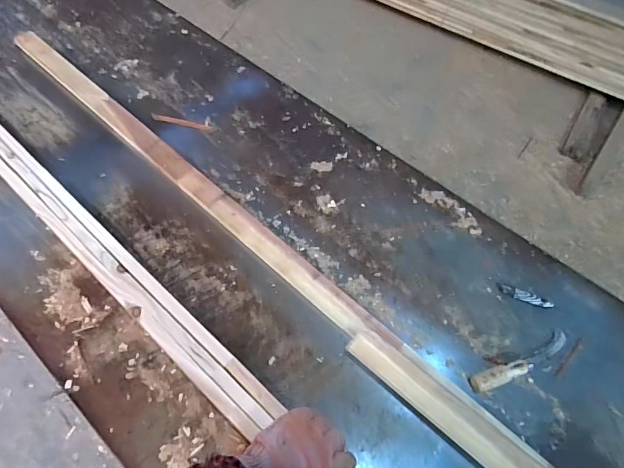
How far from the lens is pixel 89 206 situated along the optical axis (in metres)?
0.736

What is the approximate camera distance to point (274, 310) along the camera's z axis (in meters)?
0.646

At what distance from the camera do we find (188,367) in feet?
1.824

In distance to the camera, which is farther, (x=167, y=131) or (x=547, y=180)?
(x=547, y=180)

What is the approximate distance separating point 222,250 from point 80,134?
40.9 cm

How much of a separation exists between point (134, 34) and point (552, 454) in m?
1.198

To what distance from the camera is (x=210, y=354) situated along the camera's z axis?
22.17 inches

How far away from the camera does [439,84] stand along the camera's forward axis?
2290 mm

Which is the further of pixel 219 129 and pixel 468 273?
pixel 219 129

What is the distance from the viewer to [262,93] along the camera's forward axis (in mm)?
915

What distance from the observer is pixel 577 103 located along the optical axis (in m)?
2.148

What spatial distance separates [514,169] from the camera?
6.564 feet

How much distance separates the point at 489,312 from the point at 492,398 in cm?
13.0

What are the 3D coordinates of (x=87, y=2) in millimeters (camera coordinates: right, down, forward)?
(-598, -617, 1089)

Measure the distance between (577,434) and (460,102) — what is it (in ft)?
6.489

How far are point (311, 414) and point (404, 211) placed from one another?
0.407 meters

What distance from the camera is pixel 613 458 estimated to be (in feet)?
1.808

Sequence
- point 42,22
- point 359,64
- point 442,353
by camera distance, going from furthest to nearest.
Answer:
point 359,64 > point 42,22 > point 442,353

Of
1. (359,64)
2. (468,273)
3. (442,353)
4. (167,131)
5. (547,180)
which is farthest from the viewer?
(359,64)

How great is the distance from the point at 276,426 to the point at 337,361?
143 mm

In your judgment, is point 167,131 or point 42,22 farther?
point 42,22

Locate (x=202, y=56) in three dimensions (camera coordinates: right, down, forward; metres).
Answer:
(-0.262, -0.424, 0.979)

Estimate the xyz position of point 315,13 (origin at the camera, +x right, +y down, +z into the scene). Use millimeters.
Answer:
(20, -1330, 2471)
